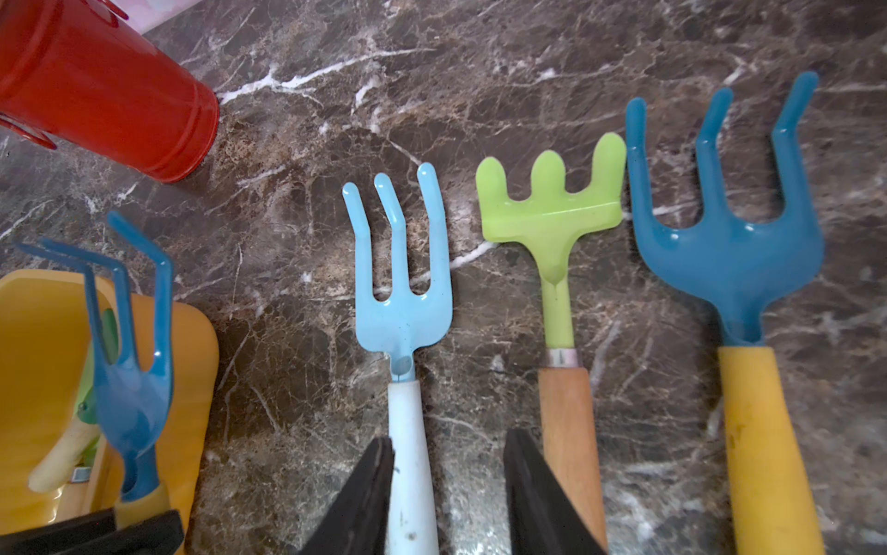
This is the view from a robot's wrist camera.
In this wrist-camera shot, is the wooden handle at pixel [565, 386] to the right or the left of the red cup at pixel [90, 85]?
Right
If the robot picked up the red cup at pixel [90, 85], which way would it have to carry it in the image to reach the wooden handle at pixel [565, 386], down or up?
Down
